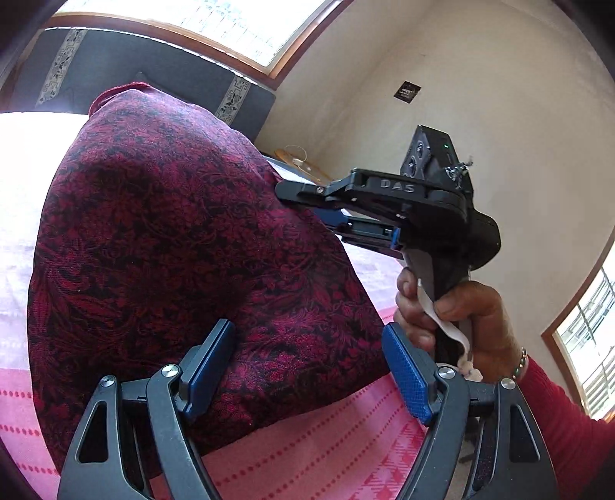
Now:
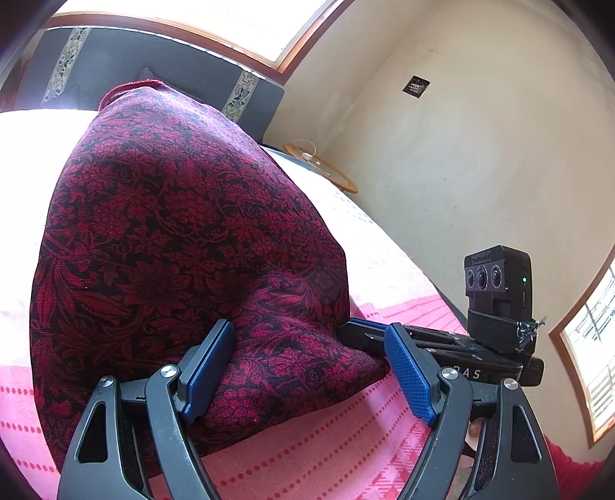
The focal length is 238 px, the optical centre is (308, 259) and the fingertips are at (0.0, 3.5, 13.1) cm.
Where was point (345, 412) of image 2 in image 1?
[336, 413]
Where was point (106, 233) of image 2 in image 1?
[95, 239]
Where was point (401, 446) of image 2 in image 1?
[393, 447]
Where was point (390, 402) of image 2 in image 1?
[381, 404]
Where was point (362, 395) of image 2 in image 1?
[353, 397]
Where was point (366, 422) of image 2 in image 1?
[356, 423]
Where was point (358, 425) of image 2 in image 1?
[348, 426]
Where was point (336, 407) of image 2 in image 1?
[327, 409]
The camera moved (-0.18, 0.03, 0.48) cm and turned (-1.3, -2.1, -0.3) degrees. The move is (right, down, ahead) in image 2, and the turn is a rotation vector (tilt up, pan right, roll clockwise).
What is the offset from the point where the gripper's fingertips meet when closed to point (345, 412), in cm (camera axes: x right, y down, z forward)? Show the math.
Same point in image 1: (336, 413)
Lens distortion: too large to triangulate
Estimated depth ≈ 15.1 cm
Right of the camera ≈ 2.8 cm
Down from the camera ≈ 11.5 cm
Offset = (right, down, depth) − fingertips = (2.8, 11.5, 15.1) − (0.0, 3.5, 13.1) = (2.8, 8.0, 2.0) cm
Would the fingertips close on that exact spot? no
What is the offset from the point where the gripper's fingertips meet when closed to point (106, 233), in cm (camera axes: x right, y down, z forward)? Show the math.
Same point in image 1: (95, 239)
Lens distortion: too large to triangulate
Estimated depth ≈ 8.0 cm
Right of the camera ≈ -9.4 cm
Down from the camera ≈ -1.2 cm
Offset = (right, down, depth) − fingertips = (-9.4, -1.2, 8.0) − (0.0, 3.5, 13.1) = (-9.4, -4.7, -5.1) cm
Would the fingertips close on that exact spot? no
